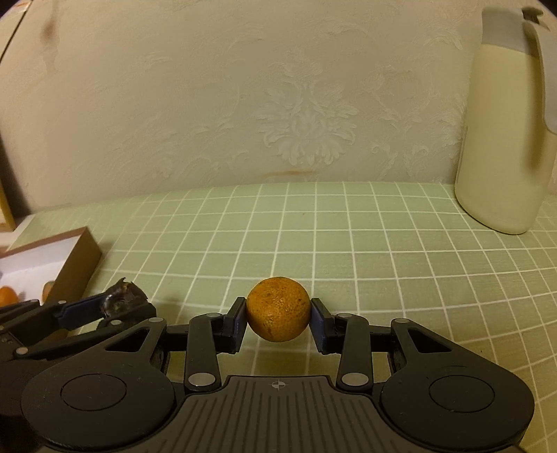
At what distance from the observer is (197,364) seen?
0.203 feet

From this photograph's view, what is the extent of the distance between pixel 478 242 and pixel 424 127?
0.584 feet

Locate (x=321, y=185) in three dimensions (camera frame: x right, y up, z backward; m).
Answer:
(0.059, 0.056, -0.351)

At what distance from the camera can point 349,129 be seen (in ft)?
1.10

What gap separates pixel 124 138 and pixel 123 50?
155mm

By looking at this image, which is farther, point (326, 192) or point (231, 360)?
point (326, 192)

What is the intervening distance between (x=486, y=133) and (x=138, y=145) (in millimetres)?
496

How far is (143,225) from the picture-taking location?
332mm

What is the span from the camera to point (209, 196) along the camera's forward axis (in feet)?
1.20

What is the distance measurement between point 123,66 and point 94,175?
0.23 metres

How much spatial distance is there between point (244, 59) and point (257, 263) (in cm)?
26.0

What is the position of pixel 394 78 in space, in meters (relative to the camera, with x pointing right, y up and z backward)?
(0.151, 0.196, -0.279)

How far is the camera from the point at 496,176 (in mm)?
211

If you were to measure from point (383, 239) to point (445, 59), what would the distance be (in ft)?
0.87

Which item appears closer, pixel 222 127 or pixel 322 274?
pixel 322 274

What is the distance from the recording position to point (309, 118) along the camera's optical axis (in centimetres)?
33.4

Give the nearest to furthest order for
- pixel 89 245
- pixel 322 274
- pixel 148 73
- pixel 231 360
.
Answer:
pixel 231 360 < pixel 322 274 < pixel 89 245 < pixel 148 73

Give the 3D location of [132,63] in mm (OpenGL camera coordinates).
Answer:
(-221, 252, -295)

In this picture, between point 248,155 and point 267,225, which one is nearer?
point 267,225

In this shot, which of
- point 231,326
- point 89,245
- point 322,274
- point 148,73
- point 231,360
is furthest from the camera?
point 148,73

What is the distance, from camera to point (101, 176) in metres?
0.42

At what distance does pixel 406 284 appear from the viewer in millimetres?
205

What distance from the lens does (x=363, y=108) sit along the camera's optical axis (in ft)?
1.03
